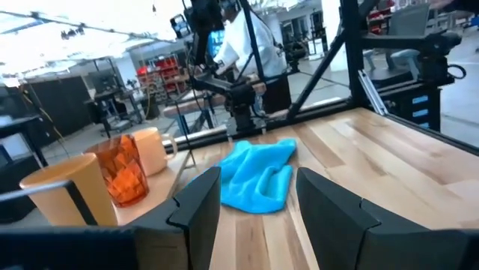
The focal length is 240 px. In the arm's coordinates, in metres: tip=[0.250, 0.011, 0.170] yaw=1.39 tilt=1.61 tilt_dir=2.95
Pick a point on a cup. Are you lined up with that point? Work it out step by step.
Cup: pixel (115, 151)
Where the gripper would land if lowered straight down: below the picture
Error right in the picture ≈ -0.242 m
Error up in the picture ≈ 0.284 m
Picture right, in the arm's axes = (cos(yaw), sin(yaw)) = (cos(1.39), sin(1.39)) = (0.180, 0.984)
Picture up, in the arm's axes = (-sin(yaw), cos(yaw)) = (-0.984, 0.180)
Move = error right × picture right + error up × picture up = -0.242 × (0.180, 0.984) + 0.284 × (-0.984, 0.180) = (-0.323, -0.187) m
Target = tip + move = (0.250, 0.011) + (-0.323, -0.187) = (-0.073, -0.176) m
Length of the move = √((-0.323)² + (-0.187)²) = 0.373 m
Lined up (within 0.02 m)? 0.373 ≥ 0.02, so no
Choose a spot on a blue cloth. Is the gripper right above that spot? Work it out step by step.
Blue cloth: pixel (257, 171)
Where the gripper would land if lowered straight down: below the picture
Error right in the picture ≈ -0.024 m
Error up in the picture ≈ 0.358 m
Picture right, in the arm's axes = (cos(yaw), sin(yaw)) = (cos(1.39), sin(1.39)) = (0.180, 0.984)
Picture up, in the arm's axes = (-sin(yaw), cos(yaw)) = (-0.984, 0.180)
Move = error right × picture right + error up × picture up = -0.024 × (0.180, 0.984) + 0.358 × (-0.984, 0.180) = (-0.357, 0.041) m
Target = tip + move = (0.250, 0.011) + (-0.357, 0.041) = (-0.107, 0.052) m
Length of the move = √((-0.357)² + 0.041²) = 0.359 m
Lined up (within 0.02 m)? 0.359 ≥ 0.02, so no
